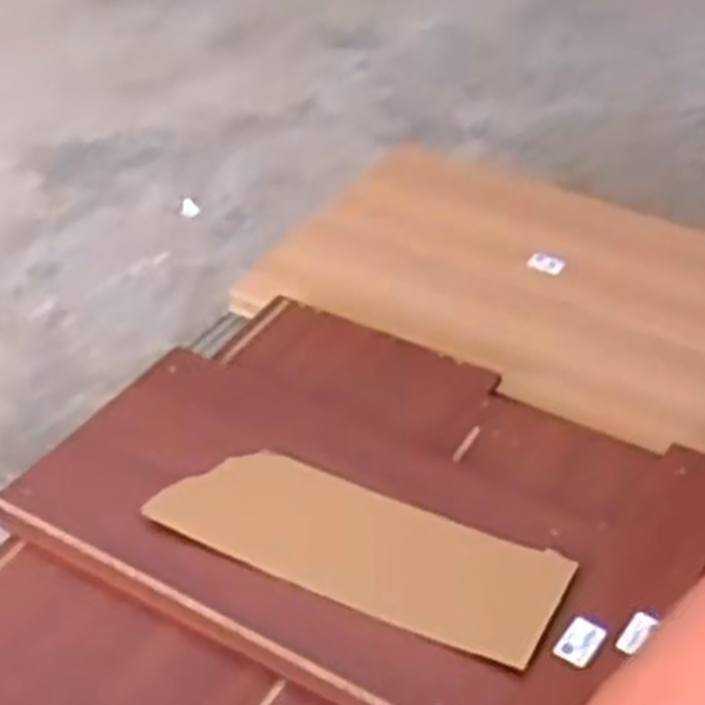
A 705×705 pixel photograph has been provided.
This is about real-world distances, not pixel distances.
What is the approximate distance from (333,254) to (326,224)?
0.082 m

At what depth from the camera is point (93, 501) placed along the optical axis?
1.404 metres

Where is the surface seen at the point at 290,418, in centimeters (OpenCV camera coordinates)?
(-8.3, 9.0, 148.5)

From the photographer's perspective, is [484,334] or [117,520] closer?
[117,520]

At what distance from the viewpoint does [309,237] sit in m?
1.836

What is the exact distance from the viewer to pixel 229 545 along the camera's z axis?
133.8 centimetres

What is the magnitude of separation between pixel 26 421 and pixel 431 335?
80.7 cm

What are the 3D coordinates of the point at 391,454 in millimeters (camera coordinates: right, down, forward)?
(52, 138, 1473)

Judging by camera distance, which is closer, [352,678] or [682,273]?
[352,678]

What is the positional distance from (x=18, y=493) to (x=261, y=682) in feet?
1.439

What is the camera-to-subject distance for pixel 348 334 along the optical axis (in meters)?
1.653

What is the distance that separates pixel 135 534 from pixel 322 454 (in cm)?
25.9

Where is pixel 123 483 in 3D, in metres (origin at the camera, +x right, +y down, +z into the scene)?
(-0.291, 0.168, 1.418)

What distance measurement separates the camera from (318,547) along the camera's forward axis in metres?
1.327

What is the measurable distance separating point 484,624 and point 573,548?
0.153 metres

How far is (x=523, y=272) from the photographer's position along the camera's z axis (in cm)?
182.6

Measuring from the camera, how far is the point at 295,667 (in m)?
1.213

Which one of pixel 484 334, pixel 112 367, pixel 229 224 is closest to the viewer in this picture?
pixel 484 334

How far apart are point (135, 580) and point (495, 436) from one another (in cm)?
52.1

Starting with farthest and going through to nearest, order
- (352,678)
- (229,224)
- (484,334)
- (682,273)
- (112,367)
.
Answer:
(229,224) → (112,367) → (682,273) → (484,334) → (352,678)

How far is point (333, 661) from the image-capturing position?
1.217m

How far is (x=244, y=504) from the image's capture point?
54.61 inches

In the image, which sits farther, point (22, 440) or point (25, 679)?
point (22, 440)
